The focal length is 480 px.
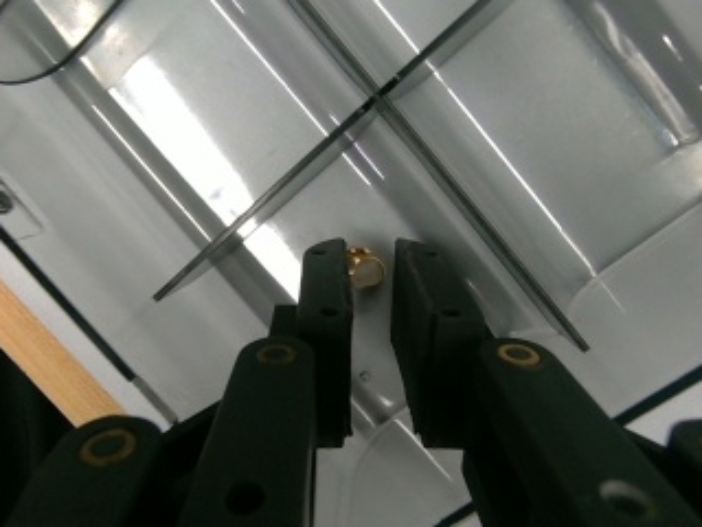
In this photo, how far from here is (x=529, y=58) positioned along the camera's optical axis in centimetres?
10.0

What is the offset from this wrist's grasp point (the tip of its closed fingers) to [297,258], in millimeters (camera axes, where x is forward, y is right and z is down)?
(2, -17, -8)

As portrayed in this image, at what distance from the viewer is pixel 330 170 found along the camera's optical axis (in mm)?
109

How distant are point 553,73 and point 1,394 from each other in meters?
0.221

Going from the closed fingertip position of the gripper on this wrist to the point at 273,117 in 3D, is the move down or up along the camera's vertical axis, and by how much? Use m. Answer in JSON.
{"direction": "up", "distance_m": 0.039}

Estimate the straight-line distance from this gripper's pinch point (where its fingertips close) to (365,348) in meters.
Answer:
0.015

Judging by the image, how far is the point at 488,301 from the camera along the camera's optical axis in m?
0.113

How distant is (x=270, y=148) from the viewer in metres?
0.108

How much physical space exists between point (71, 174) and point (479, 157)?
0.097m

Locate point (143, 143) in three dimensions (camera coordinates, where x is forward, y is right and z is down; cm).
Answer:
(11.1, -4.9, -2.8)

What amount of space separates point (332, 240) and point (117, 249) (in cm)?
5.5

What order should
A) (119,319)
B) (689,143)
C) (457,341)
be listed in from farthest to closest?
(119,319) > (689,143) > (457,341)

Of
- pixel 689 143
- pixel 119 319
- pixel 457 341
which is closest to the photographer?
pixel 457 341

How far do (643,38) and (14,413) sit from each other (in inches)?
9.39

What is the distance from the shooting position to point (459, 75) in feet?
0.334

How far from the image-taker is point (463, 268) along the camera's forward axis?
112 millimetres

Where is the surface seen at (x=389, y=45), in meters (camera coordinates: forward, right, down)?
(0.101, 0.008, -0.046)

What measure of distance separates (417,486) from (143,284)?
0.292 ft

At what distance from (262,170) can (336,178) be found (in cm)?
1.7

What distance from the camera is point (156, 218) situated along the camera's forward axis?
115mm

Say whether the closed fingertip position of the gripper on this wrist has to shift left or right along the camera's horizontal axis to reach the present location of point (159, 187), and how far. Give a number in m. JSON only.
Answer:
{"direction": "left", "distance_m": 0.050}

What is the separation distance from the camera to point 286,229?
11.3 centimetres

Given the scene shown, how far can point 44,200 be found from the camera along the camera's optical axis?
0.379 feet

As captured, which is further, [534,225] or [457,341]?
[534,225]

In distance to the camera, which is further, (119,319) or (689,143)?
(119,319)

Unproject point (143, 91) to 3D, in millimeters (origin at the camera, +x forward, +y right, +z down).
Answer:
(108, -48, -40)
